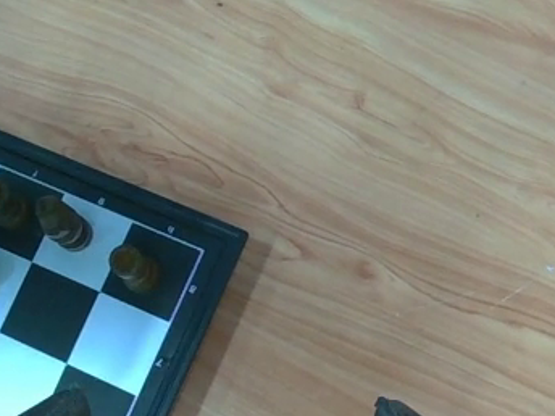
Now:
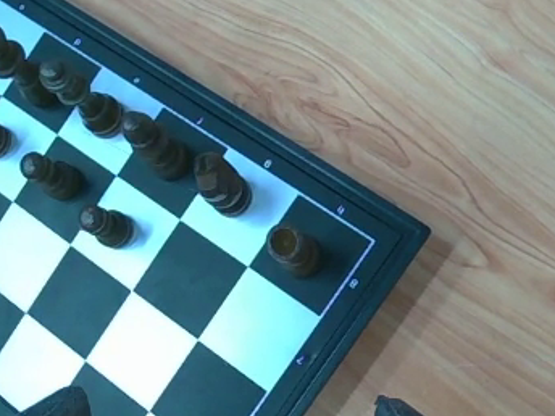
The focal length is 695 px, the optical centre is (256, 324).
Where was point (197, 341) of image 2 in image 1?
[66, 364]
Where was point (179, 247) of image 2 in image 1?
[35, 285]
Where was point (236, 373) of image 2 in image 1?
[106, 385]
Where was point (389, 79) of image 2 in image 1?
[193, 117]
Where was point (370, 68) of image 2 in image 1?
[176, 110]
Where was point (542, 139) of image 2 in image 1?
[325, 147]
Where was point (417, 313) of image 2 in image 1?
[252, 306]
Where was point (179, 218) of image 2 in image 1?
[31, 260]
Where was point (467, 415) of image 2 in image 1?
[309, 382]
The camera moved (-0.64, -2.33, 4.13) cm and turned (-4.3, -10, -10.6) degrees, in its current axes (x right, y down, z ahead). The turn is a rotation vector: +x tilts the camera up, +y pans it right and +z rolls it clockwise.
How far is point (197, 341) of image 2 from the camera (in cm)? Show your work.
Same point in image 1: (66, 364)
Lens distortion: small
Corrected for the turn = (66, 364) rotated by (4.3, 10, 10.6) degrees = (192, 288)
Disparity in y = 288 - 341 = -53 px
Pixels from centre = 288 - 324 = -36 px
Depth = (focal length * move down - pixels from centre * move ahead) / disparity = (695 * (-2.33) - (-36) * 4.13) / (-53) = (-1619.35 - (-148.68)) / (-53) = -1470.67 / (-53) = 27.7 cm
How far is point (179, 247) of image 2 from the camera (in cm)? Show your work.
Same point in image 1: (35, 285)
Lens distortion: small
Corrected for the turn = (35, 285) rotated by (4.3, 10, 10.6) degrees = (176, 207)
Disparity in y = 207 - 247 = -40 px
Pixels from centre = 207 - 324 = -117 px
Depth = (focal length * move down - pixels from centre * move ahead) / disparity = (695 * (-2.33) - (-117) * 4.13) / (-40) = (-1619.35 - (-483.21)) / (-40) = -1136.14 / (-40) = 28.4 cm
